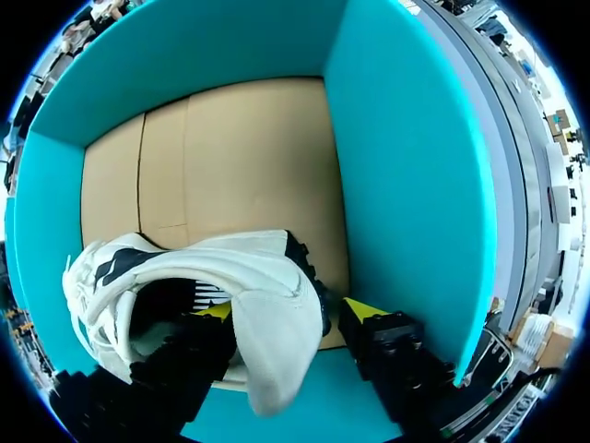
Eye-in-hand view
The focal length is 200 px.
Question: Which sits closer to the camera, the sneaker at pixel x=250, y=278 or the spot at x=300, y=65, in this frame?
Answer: The sneaker at pixel x=250, y=278

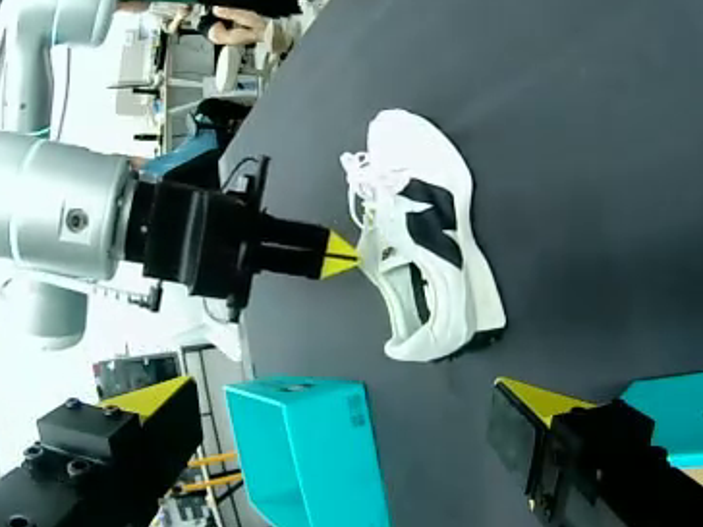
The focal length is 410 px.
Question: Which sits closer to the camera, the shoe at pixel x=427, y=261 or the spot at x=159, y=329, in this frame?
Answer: The shoe at pixel x=427, y=261

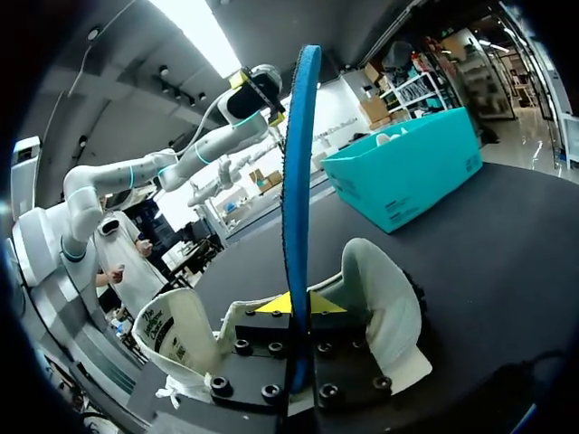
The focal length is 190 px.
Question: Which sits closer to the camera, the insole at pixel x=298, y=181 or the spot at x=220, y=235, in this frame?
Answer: The insole at pixel x=298, y=181

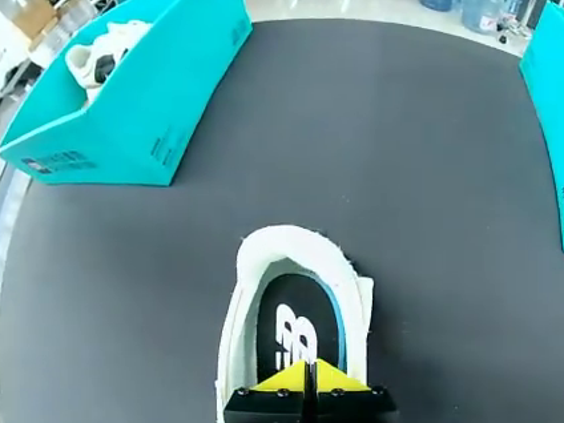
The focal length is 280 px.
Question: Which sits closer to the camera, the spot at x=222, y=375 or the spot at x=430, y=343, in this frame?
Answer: The spot at x=222, y=375

